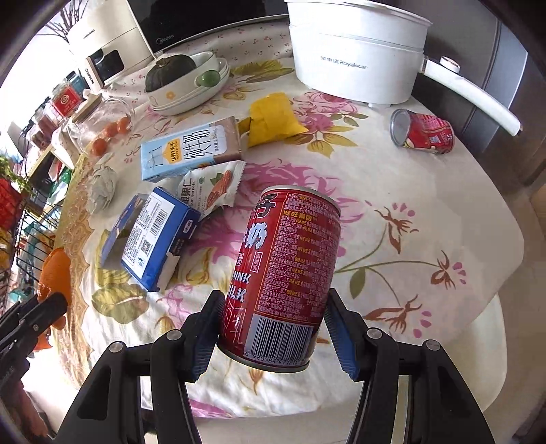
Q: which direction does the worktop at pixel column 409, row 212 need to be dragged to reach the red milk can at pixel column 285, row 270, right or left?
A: Left.
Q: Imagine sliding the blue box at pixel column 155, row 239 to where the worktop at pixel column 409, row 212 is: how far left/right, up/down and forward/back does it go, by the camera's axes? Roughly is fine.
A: Right by 25 centimetres, up by 3 centimetres, forward by 1 centimetre.
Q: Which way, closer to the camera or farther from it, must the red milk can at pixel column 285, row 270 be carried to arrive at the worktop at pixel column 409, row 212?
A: Farther.
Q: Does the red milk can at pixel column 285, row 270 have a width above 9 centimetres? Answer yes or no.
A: No.
